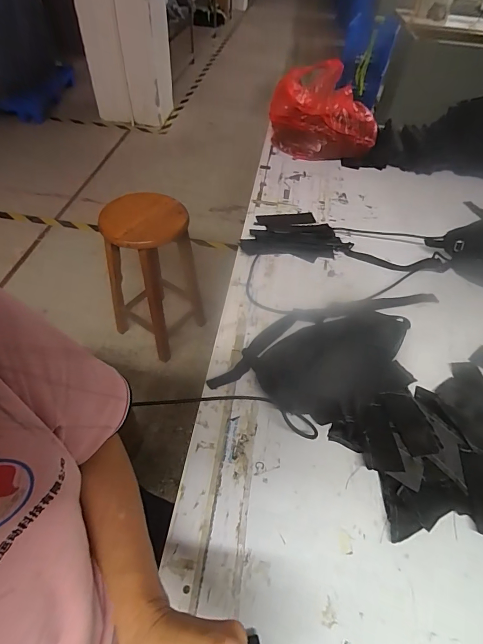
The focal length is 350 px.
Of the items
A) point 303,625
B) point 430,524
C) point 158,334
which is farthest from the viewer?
point 158,334

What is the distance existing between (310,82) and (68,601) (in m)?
1.298

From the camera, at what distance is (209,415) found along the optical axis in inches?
21.32

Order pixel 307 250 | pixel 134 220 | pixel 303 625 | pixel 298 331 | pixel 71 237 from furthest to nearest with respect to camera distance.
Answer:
pixel 71 237 → pixel 134 220 → pixel 307 250 → pixel 298 331 → pixel 303 625

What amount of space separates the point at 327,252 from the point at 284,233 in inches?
4.36

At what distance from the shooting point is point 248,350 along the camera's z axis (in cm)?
59.6

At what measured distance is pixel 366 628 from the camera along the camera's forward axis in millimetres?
391

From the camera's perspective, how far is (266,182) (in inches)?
40.69

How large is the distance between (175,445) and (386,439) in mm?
937

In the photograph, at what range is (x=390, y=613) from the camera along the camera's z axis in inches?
15.76

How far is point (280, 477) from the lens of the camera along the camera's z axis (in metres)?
0.489

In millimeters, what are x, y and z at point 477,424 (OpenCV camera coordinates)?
(365, 159, 543)

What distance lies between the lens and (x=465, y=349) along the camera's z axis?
2.142ft

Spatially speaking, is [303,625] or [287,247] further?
[287,247]

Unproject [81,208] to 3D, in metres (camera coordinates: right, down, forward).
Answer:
(-1.028, -0.730, 2.256)

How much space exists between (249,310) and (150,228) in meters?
0.602

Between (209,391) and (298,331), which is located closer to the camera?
(209,391)

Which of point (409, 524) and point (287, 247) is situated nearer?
point (409, 524)

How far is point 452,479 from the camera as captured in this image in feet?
1.590

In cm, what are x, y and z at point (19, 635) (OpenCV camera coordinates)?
(-14.8, 20.8, 23.4)

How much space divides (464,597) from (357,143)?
111.4 centimetres

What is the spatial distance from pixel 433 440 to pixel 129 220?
1.027m

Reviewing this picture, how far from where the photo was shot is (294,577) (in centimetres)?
41.7
